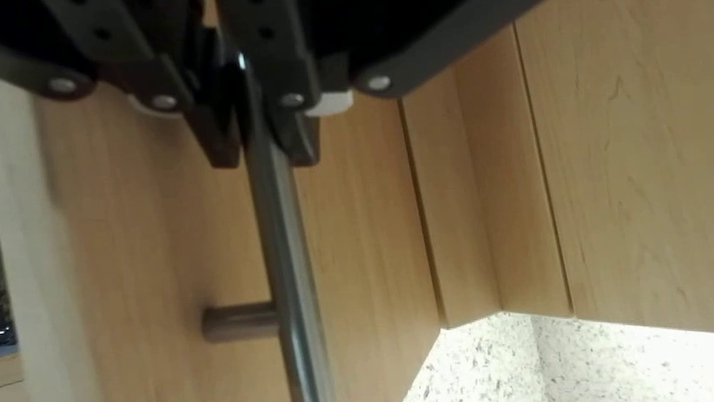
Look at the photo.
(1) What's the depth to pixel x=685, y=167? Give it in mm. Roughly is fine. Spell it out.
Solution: Three hundred thirty-nine millimetres
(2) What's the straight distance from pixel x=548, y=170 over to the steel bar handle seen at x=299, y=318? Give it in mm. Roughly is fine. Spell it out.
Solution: Three hundred seventeen millimetres
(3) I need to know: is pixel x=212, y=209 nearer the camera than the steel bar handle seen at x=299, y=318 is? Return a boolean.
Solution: False
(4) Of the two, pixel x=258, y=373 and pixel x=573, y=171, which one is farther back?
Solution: Pixel x=573, y=171
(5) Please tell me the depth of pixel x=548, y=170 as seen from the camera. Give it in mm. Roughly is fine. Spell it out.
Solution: Four hundred twenty-eight millimetres
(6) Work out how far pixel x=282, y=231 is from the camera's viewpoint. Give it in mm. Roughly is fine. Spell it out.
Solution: One hundred fifty-four millimetres
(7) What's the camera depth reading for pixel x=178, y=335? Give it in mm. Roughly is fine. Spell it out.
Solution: One hundred fifty-eight millimetres
